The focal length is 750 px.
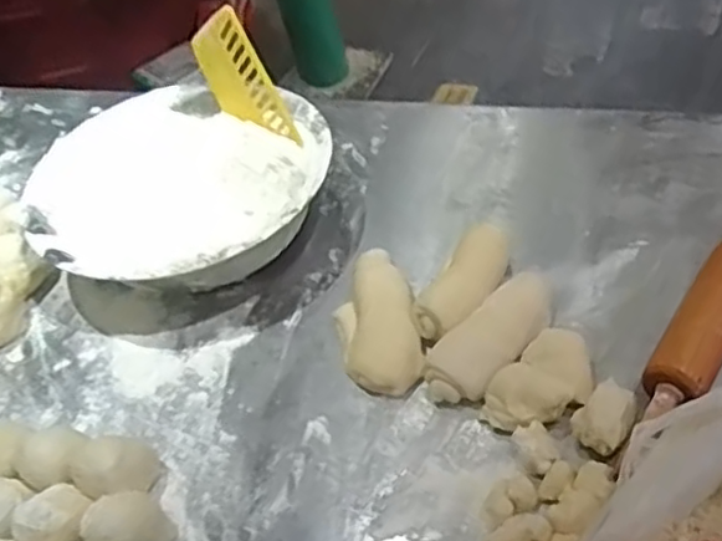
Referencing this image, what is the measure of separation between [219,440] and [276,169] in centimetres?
26.1

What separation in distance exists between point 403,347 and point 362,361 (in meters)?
0.037

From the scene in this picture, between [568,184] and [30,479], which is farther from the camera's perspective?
[568,184]

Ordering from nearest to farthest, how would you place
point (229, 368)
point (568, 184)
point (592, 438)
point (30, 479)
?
point (592, 438)
point (30, 479)
point (229, 368)
point (568, 184)

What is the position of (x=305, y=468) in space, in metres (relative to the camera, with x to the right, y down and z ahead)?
(-0.041, 0.160, 0.616)

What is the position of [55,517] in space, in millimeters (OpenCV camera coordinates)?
(-211, 181, 585)

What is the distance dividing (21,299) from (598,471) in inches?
22.62

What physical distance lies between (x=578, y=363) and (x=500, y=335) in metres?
0.075

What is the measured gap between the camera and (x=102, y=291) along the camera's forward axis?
0.818 m

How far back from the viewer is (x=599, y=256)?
2.299 ft

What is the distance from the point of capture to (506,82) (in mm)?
2320

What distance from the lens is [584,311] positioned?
2.176ft

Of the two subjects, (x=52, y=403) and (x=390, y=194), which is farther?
(x=390, y=194)

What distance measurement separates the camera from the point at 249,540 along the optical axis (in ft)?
1.920

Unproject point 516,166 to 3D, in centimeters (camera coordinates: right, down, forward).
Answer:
(17.4, -11.3, 82.9)

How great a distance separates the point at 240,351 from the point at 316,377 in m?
0.082

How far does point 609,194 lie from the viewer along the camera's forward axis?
2.525 ft

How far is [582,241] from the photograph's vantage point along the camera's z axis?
72.2 cm

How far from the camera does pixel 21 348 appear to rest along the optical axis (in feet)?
2.581

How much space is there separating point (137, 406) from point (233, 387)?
8.2 centimetres

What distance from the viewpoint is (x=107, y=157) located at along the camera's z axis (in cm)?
85.2

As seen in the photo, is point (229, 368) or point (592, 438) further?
point (229, 368)

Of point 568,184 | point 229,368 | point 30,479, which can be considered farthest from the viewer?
point 568,184
